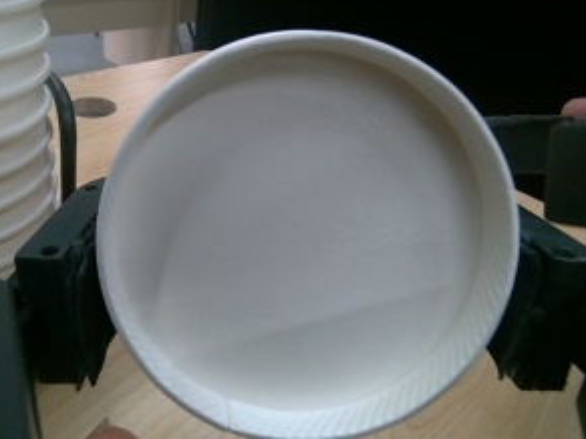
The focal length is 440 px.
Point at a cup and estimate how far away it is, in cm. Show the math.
Location: (307, 226)
Edges: (97, 234), (518, 234)
Apparent size = 518 - 97 = 421 px
True size ≈ 7.1 cm
Distance = focal length × true size / apparent size = 440 × 7.1 / 421 = 7.4 cm
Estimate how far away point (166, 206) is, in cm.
7.9
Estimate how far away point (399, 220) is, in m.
0.080
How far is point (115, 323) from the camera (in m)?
0.075
